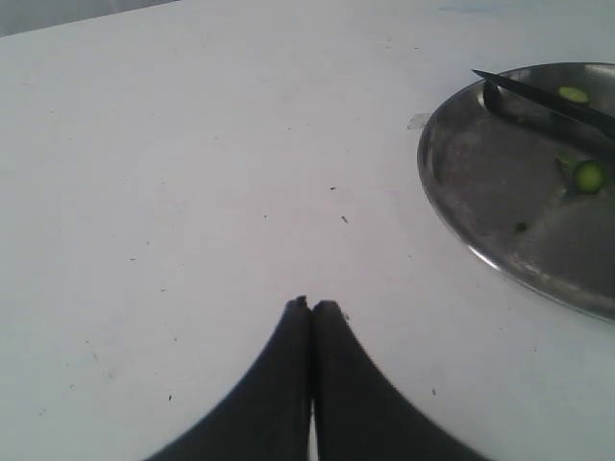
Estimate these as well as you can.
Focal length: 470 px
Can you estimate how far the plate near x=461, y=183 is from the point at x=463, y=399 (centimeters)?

roughly 15.6 cm

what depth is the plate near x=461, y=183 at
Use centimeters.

roughly 33.3 cm

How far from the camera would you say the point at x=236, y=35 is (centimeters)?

roughly 54.9 cm

